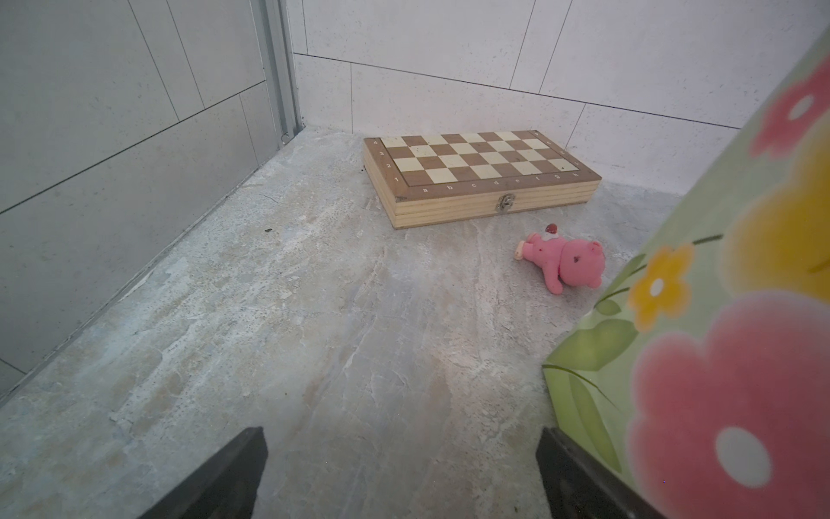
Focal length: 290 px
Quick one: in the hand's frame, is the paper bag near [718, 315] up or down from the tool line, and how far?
Shift 41 millimeters up.

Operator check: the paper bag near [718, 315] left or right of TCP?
Hmm, right.

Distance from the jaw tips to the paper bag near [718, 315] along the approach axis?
Something like 8 millimeters.

